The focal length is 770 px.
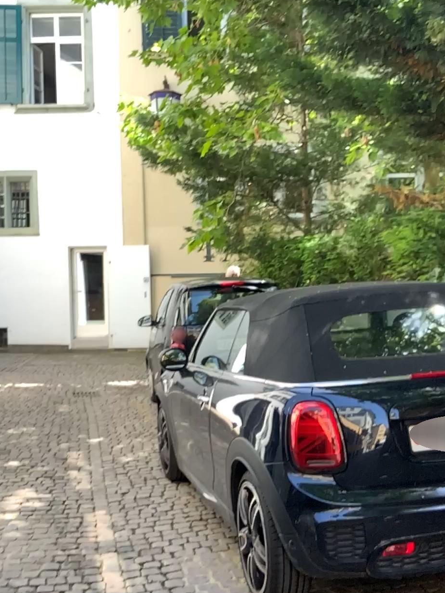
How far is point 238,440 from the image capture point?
3.76 metres

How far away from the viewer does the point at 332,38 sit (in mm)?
4991

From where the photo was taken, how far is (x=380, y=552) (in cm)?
311

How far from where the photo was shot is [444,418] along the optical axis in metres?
3.27

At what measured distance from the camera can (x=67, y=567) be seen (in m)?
4.02

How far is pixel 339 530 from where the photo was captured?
10.1 feet

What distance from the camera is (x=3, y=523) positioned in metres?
4.71

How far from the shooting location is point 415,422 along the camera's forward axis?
3235 mm
